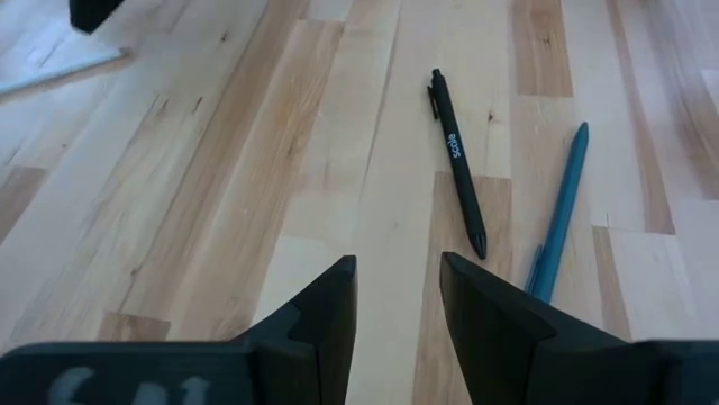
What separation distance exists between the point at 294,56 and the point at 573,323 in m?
0.290

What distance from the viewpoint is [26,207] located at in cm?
24.3

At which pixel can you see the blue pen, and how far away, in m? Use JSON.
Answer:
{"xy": [558, 214], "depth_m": 0.207}

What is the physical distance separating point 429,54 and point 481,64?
41 mm

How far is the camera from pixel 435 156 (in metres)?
0.239

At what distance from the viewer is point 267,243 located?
0.217 meters

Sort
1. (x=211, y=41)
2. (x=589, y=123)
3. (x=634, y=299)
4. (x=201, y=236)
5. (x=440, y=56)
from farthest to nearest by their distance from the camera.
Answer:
(x=211, y=41) → (x=440, y=56) → (x=589, y=123) → (x=201, y=236) → (x=634, y=299)

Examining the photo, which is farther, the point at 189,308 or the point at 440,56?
the point at 440,56

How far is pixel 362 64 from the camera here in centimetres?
28.8

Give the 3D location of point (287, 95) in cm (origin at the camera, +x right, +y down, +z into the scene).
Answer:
(-5.8, -8.4, 27.7)

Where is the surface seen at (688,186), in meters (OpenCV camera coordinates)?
(0.194, -0.012, 0.215)

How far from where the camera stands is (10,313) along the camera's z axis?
8.18 inches

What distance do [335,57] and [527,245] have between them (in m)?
0.203

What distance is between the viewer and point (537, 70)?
10.65 inches

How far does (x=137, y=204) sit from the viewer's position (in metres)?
0.238

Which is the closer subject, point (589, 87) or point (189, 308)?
point (189, 308)

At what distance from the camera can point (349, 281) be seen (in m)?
0.086

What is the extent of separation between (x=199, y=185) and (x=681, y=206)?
29.6cm

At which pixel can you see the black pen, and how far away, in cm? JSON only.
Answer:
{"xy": [457, 163], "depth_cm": 22.6}
